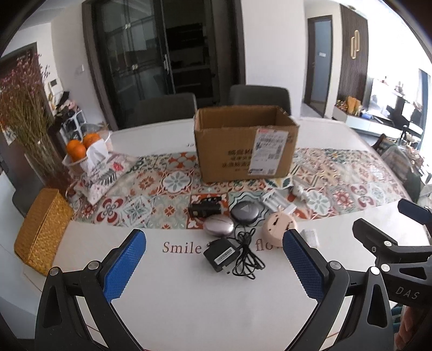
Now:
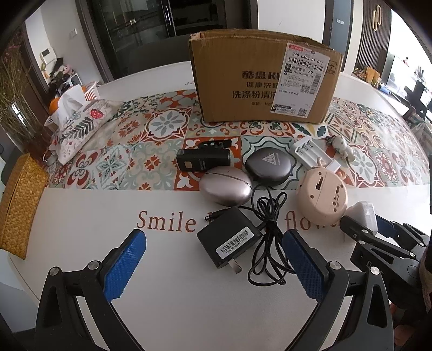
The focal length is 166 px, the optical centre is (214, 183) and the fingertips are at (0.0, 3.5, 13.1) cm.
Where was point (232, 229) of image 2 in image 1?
[223, 248]
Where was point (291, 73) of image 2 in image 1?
[261, 148]
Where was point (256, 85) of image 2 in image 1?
[237, 159]
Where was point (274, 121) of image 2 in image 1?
[251, 179]
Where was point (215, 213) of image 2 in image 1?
[212, 242]
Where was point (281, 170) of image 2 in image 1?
[252, 215]
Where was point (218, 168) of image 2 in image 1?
[213, 215]
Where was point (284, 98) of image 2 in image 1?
[257, 164]
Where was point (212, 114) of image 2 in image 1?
[209, 177]
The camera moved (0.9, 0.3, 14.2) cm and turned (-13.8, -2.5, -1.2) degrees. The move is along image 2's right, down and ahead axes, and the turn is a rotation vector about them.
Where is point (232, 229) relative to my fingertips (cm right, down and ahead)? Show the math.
In image 1: (223, 248)
Lens distortion: too large to triangulate
Estimated depth ≈ 15.6 cm
Right of the camera ≈ 1.8 cm
Down from the camera ≈ 4.5 cm
From the fingertips = (right, down, depth) - fingertips = (1.8, 4.5, 15.6) - (0.0, 3.5, 13.1) = (1.8, 1.0, 2.5) cm
Would closing now pinch that exact spot? no
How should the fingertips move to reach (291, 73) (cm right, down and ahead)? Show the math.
In image 1: (261, 148)
Lens distortion: too large to triangulate
Estimated depth ≈ 19.0 cm
Right of the camera ≈ 11.7 cm
Down from the camera ≈ -16.6 cm
From the fingertips = (right, down, depth) - fingertips = (11.7, -16.6, 19.0) - (0.0, 3.5, 13.1) = (11.7, -20.1, 5.9) cm
Would closing now pinch that exact spot? no
